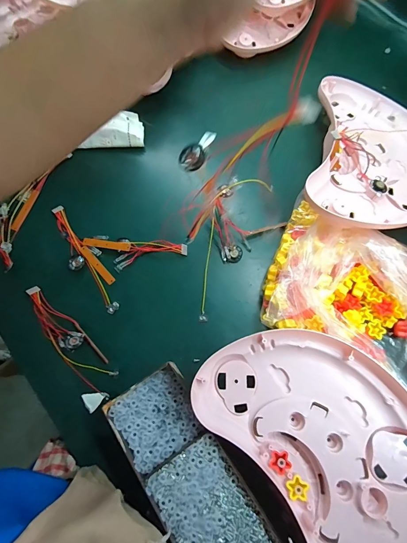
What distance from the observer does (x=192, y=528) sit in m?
0.345

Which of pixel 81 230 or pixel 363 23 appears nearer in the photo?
pixel 81 230

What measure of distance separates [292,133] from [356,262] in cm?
31.6

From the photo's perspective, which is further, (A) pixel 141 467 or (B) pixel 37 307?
(B) pixel 37 307

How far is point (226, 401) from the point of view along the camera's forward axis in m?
0.386

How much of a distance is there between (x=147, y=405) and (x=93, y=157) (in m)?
0.438

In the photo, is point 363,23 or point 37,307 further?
point 363,23

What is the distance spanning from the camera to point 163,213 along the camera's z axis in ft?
1.746

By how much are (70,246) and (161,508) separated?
39.3 cm

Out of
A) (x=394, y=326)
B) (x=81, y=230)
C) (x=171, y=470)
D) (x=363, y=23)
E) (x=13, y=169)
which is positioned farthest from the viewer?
(x=363, y=23)

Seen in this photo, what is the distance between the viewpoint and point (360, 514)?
1.140 ft

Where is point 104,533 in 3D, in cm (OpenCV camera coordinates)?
(-7.8, 20.6, 23.3)

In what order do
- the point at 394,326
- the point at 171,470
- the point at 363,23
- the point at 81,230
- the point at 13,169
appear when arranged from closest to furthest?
the point at 13,169 < the point at 171,470 < the point at 394,326 < the point at 81,230 < the point at 363,23

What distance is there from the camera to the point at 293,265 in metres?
0.430

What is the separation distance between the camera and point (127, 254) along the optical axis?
49.0 cm

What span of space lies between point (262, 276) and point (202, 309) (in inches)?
4.41

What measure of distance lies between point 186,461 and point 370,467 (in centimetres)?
22.7

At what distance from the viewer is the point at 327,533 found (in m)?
0.342

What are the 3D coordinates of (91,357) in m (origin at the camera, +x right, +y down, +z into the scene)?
(-0.167, 0.128, 0.440)

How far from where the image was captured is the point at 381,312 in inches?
17.31

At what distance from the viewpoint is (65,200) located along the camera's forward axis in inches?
20.71

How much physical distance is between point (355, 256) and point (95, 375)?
1.403 feet

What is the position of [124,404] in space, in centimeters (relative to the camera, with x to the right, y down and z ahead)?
(-10.4, 17.5, 39.0)
